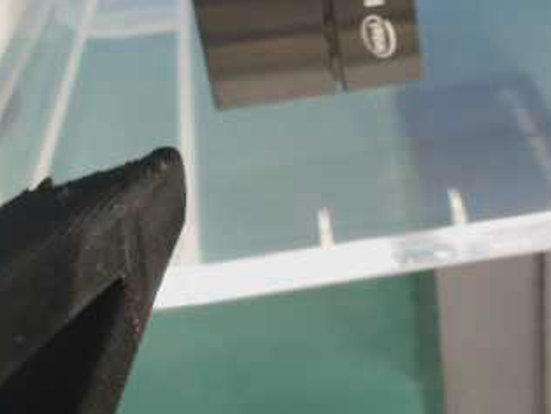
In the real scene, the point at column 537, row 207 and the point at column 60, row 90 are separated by 5 inches, point to point.
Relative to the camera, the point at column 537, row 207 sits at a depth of 10 inches.
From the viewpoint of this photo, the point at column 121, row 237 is 6 inches away.
